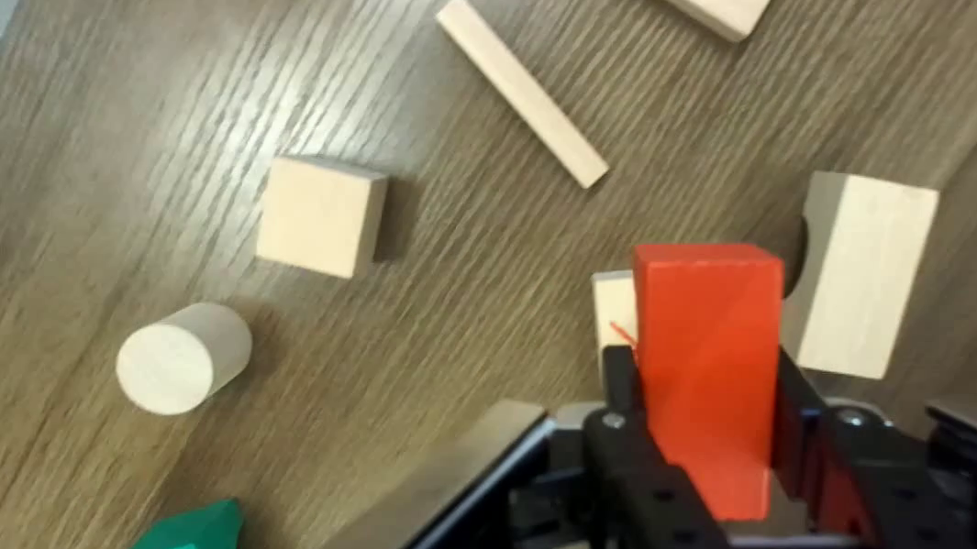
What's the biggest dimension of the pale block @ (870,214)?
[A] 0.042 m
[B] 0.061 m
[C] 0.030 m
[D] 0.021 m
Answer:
[B] 0.061 m
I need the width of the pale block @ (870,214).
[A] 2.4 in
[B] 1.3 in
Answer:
[B] 1.3 in
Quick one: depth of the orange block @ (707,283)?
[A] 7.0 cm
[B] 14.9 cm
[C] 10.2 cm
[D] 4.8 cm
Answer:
[B] 14.9 cm
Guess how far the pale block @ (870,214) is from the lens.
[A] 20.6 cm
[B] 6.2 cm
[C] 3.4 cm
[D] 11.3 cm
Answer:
[A] 20.6 cm
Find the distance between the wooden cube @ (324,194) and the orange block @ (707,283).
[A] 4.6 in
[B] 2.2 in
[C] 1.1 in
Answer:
[A] 4.6 in
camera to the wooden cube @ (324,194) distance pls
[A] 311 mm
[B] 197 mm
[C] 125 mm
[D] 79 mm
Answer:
[B] 197 mm
